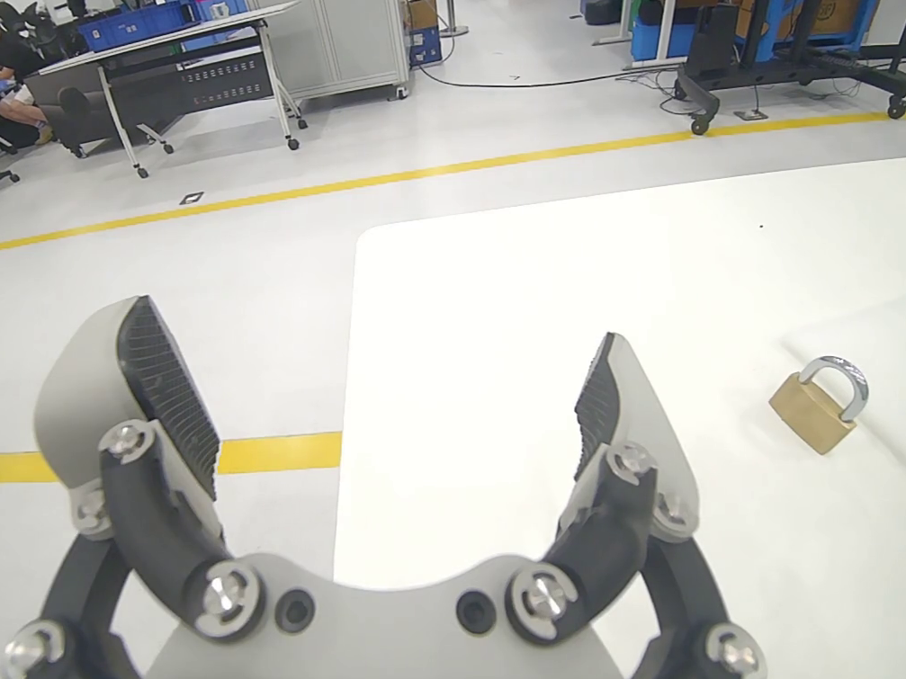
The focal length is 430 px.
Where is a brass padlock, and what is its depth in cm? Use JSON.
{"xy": [802, 405], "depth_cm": 26.2}
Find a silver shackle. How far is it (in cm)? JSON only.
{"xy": [818, 365], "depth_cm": 25.2}
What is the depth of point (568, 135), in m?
2.250
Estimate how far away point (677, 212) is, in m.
0.450
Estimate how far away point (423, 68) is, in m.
3.498
